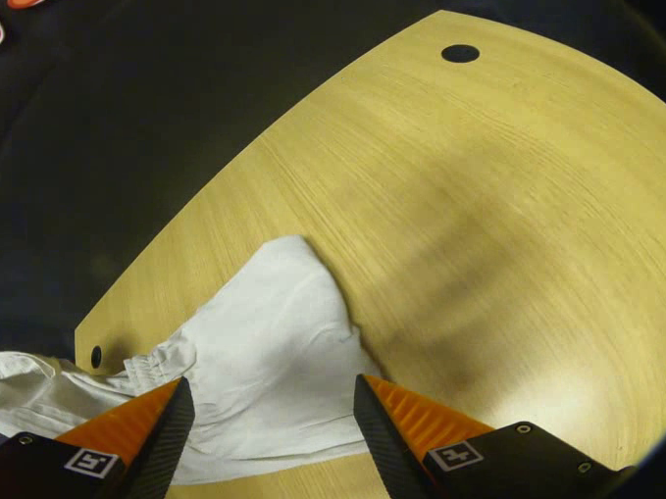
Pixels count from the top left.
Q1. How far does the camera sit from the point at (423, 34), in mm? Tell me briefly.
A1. The point at (423, 34) is at a depth of 382 mm.

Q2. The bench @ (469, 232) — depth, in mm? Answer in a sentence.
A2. The z-distance from the camera to the bench @ (469, 232) is 253 mm.

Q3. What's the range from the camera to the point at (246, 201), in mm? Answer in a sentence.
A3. The camera is separated from the point at (246, 201) by 420 mm.

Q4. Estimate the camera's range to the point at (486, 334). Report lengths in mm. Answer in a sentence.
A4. As far as I can tell, the point at (486, 334) is 213 mm from the camera.

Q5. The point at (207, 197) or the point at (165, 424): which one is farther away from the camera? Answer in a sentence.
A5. Of the point at (207, 197) and the point at (165, 424), the camera is farther from the point at (207, 197).

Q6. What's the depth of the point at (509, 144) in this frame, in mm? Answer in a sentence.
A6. The estimated depth of the point at (509, 144) from the camera is 260 mm.

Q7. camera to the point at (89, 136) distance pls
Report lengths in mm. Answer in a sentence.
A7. In camera coordinates, the point at (89, 136) has a depth of 286 mm.

